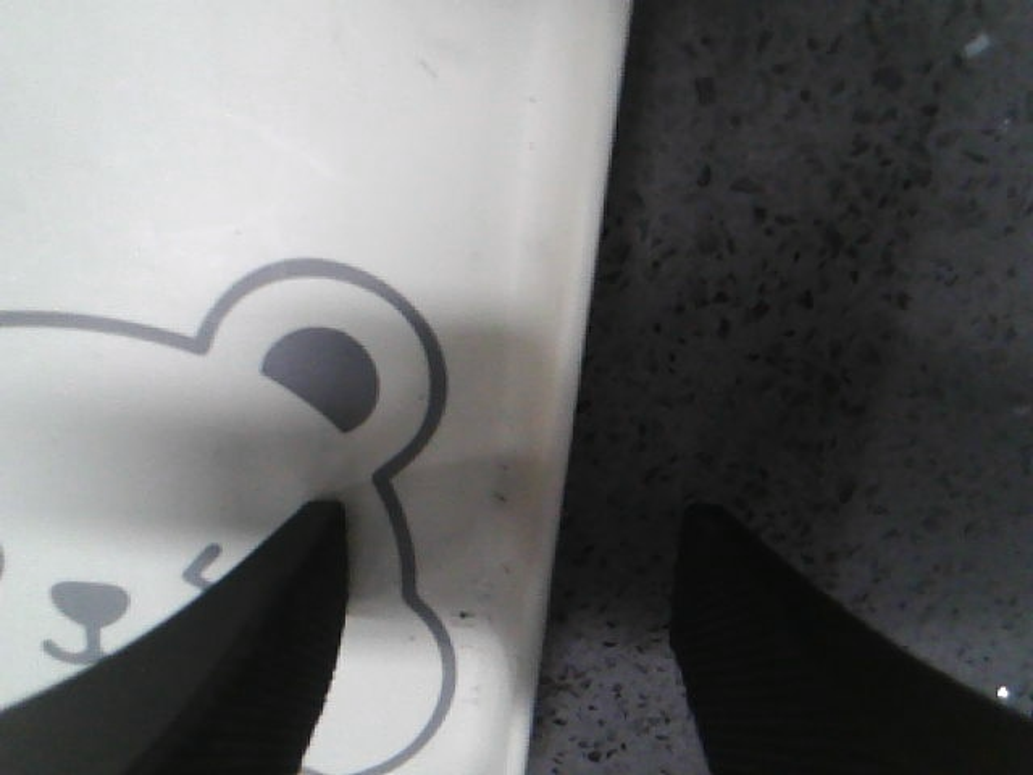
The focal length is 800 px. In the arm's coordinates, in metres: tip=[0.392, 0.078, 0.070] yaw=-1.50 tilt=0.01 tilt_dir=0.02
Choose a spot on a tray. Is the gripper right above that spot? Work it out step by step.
Tray: at (323, 144)
Spot straight below the gripper: (518, 536)
Error right in the picture: about -0.028 m
Error up in the picture: about 0.059 m
Picture right, in the arm's axes = (cos(yaw), sin(yaw)) = (cos(-1.50), sin(-1.50)) = (0.071, -0.997)
Picture up, in the arm's axes = (-sin(yaw), cos(yaw)) = (0.997, 0.071)
Move = error right * picture right + error up * picture up = -0.028 * (0.071, -0.997) + 0.059 * (0.997, 0.071) = (0.057, 0.032) m
Target = tip + move = (0.392, 0.078) + (0.057, 0.032) = (0.449, 0.110) m
Distance to move = sqrt(0.057^2 + 0.032^2) = 0.065 m
Lined up (within 0.02 m)? 0.065 >= 0.02, so no
